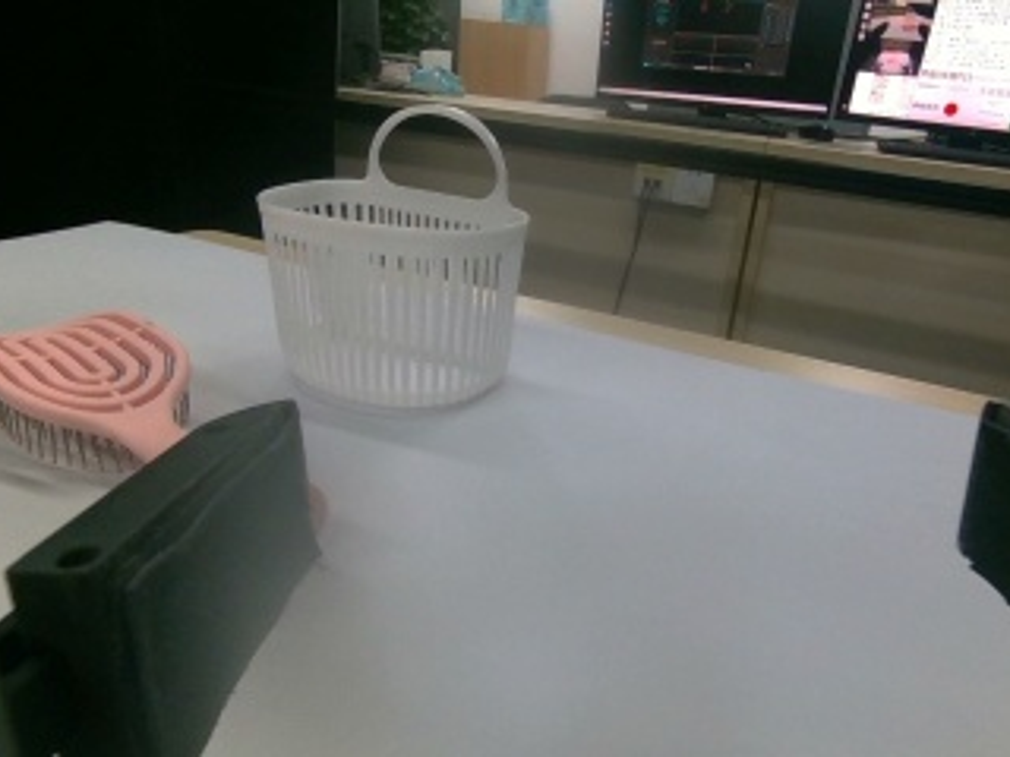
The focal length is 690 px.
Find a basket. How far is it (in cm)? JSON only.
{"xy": [396, 260], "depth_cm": 30.9}
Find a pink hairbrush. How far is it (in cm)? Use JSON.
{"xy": [80, 383], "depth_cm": 28.2}
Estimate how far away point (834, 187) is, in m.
1.37
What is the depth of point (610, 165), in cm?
151.1
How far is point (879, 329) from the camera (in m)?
1.48
